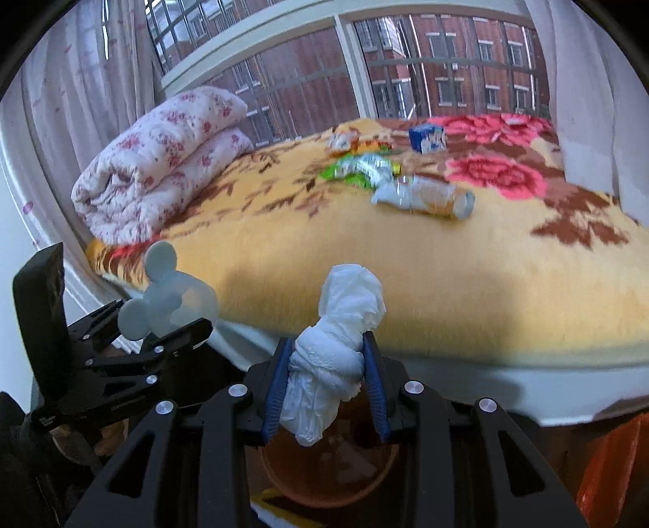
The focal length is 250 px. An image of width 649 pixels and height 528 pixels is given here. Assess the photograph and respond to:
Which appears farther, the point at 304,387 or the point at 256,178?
the point at 256,178

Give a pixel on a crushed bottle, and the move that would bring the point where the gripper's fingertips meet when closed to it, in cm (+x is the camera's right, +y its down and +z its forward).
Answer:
(430,197), offset (12.7, -14.0, 14.7)

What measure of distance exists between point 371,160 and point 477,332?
31.9 centimetres

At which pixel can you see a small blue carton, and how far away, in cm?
(426, 138), 43.8 cm

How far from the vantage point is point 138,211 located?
48.3 centimetres

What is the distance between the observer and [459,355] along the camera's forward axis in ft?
0.603

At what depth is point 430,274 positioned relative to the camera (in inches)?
8.30

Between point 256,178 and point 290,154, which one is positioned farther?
point 290,154

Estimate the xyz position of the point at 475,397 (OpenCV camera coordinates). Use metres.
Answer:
(0.230, 0.180, 0.306)

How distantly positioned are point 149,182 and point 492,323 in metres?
0.699

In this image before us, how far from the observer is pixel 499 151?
1.320ft

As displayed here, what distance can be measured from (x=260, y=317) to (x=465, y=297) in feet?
0.680

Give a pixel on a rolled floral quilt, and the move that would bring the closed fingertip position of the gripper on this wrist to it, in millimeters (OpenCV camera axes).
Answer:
(162, 159), offset (-415, -346, 341)

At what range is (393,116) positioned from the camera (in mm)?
675

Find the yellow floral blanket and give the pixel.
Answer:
(365, 260)

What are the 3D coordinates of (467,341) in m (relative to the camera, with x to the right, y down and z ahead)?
(0.115, 0.049, 0.176)

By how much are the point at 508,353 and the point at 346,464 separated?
48.8cm

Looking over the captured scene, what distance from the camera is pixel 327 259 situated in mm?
257

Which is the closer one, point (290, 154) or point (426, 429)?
point (426, 429)

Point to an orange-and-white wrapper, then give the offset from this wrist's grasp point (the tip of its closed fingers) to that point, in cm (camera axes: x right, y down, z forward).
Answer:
(345,140), offset (3.7, -33.1, 33.1)

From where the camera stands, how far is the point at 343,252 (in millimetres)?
260

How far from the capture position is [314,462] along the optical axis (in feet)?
1.567
